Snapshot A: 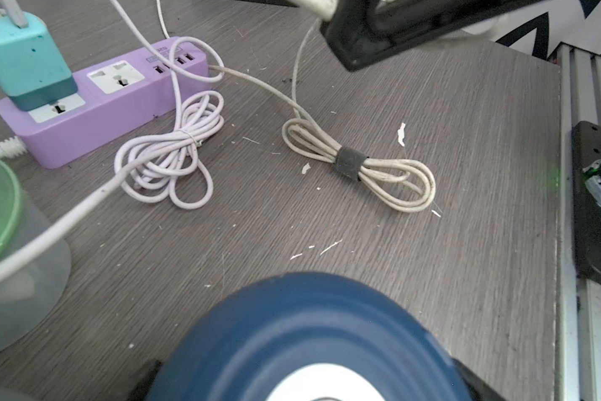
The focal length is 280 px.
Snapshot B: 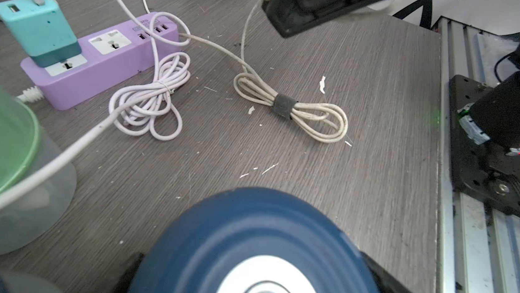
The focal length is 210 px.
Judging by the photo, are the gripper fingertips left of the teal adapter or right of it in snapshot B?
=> right
